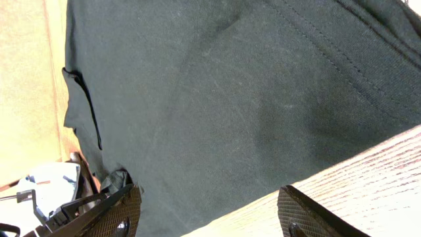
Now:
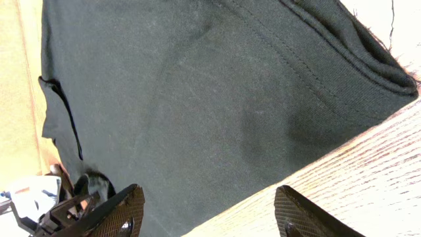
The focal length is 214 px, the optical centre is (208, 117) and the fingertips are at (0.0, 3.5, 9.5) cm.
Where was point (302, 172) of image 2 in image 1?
[330, 170]
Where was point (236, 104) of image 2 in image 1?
[263, 97]
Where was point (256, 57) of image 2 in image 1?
[288, 48]
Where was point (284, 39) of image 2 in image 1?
[322, 28]
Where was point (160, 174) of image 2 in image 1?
[178, 166]
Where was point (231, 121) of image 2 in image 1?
[256, 115]
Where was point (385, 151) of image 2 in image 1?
out of view
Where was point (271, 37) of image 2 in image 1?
[306, 26]
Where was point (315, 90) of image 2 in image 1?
[356, 83]
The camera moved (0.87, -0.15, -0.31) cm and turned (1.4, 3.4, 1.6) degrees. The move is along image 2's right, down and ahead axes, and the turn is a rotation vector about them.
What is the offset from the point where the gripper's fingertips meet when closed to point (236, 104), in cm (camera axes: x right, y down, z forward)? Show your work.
Same point in image 1: (263, 97)
Lens distortion: small
Without the rotation = (263, 97) rotated by (-1.4, -3.4, -1.6) degrees = (249, 101)
Disparity in x = 249 - 236 = 13 px
Pixels from centre = 249 - 208 = 41 px
Depth = (focal length × move right - pixels from centre × move ahead) / disparity = (214 × 0.87 - 41 × (-0.31)) / 13 = (186.18 - (-12.71)) / 13 = 198.89 / 13 = 15.3 cm
Right of the camera = (x - centre x) × depth / focal length = (236 - 208) × 15.3 / 214 = 2.0 cm
Down from the camera = (y - centre y) × depth / focal length = (104 - 117) × 15.3 / 214 = -0.9 cm
Offset = (right, down, depth) - fingertips = (2.0, -0.9, 15.3) - (0.0, 3.5, 9.5) = (2.0, -4.4, 5.8) cm
If I closed now, would that point be between the fingertips? no
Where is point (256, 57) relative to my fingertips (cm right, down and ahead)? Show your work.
Same point in image 1: (288, 48)
Lens distortion: small
Without the rotation = (288, 48) rotated by (-1.4, -3.4, -1.6) degrees = (271, 53)
Disparity in x = 271 - 256 = 15 px
Pixels from centre = 271 - 208 = 63 px
Depth = (focal length × move right - pixels from centre × move ahead) / disparity = (214 × 0.87 - 63 × (-0.31)) / 15 = (186.18 - (-19.53)) / 15 = 205.71 / 15 = 13.7 cm
Right of the camera = (x - centre x) × depth / focal length = (256 - 208) × 13.7 / 214 = 3.1 cm
Down from the camera = (y - centre y) × depth / focal length = (57 - 117) × 13.7 / 214 = -3.8 cm
Offset = (right, down, depth) - fingertips = (3.1, -3.8, 13.7) - (0.0, 3.5, 9.5) = (3.1, -7.3, 4.2) cm
If I closed now, would that point be between the fingertips? no
